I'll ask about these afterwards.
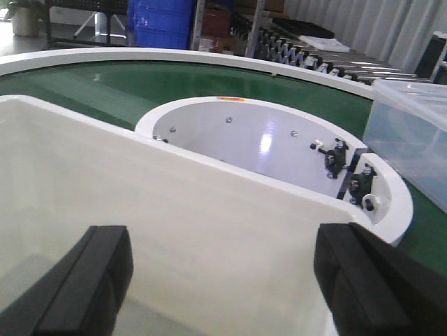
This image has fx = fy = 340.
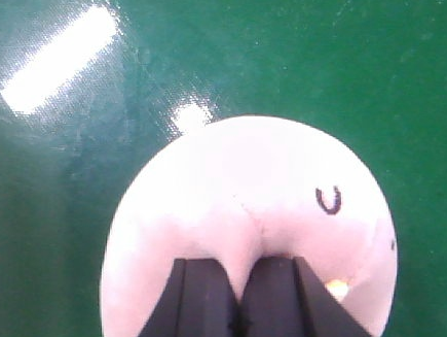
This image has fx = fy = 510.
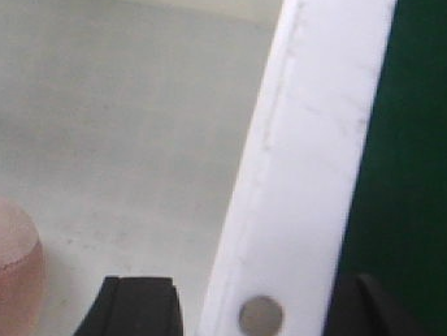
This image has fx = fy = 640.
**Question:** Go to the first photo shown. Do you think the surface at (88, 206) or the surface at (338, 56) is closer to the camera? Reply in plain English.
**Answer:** Looking at the surface at (88, 206) and the surface at (338, 56), what sits nearer the lens is the surface at (88, 206).

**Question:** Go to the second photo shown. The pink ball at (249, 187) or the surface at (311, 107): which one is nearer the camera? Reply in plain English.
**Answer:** Depth-wise, of the pink ball at (249, 187) and the surface at (311, 107), the nearer is the pink ball at (249, 187).

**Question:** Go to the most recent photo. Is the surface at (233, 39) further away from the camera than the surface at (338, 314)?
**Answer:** Yes

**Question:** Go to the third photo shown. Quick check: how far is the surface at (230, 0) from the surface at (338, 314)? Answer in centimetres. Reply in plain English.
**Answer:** Between the surface at (230, 0) and the surface at (338, 314), the distance is 24.3 cm.

